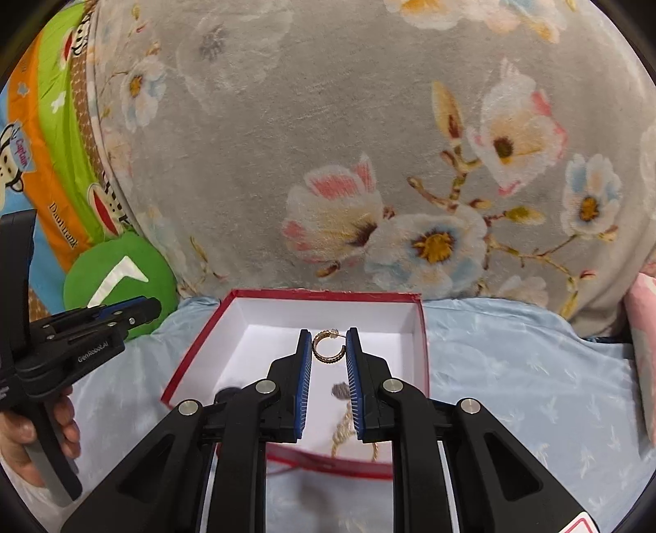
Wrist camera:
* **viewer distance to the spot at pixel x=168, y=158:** 0.38 meters.
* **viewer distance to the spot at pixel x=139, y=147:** 0.37 meters.
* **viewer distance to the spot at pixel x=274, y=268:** 0.50 meters.
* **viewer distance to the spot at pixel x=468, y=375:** 0.33 meters.
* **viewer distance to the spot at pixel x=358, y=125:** 0.29 meters.
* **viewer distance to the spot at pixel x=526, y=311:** 0.38 meters.
